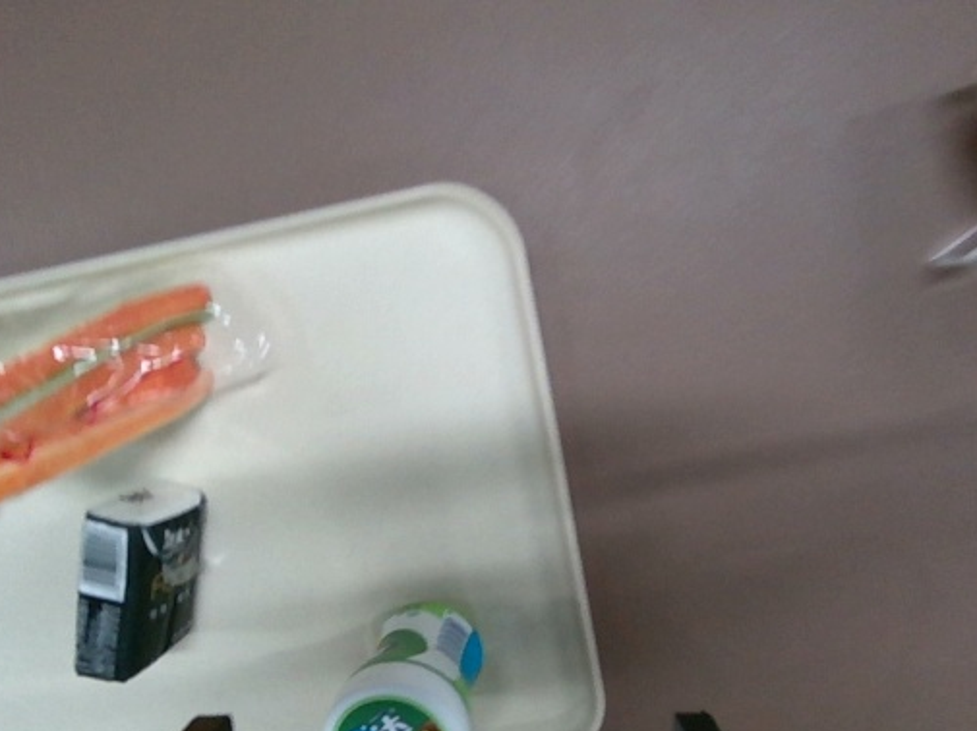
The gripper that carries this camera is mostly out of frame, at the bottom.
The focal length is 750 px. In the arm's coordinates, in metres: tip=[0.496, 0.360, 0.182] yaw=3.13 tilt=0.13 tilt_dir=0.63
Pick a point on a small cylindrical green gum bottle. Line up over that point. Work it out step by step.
Small cylindrical green gum bottle: pixel (397, 712)
Spot straight below the gripper: (529, 500)
Gap right in the picture: about -0.043 m
Gap up in the picture: about -0.061 m
Picture right, in the arm's axes = (cos(yaw), sin(yaw)) = (cos(3.13), sin(3.13)) = (-1.000, 0.012)
Picture up, in the arm's axes = (-sin(yaw), cos(yaw)) = (-0.012, -1.000)
Move = gap right * picture right + gap up * picture up = -0.043 * (-1.000, 0.012) + (-0.061) * (-0.012, -1.000) = (0.044, 0.060) m
Target = tip + move = (0.496, 0.360) + (0.044, 0.060) = (0.540, 0.420) m
Length of the move = sqrt(0.044^2 + 0.060^2) = 0.074 m
Lined up before moving (within 0.02 m)? 0.074 >= 0.02, so no
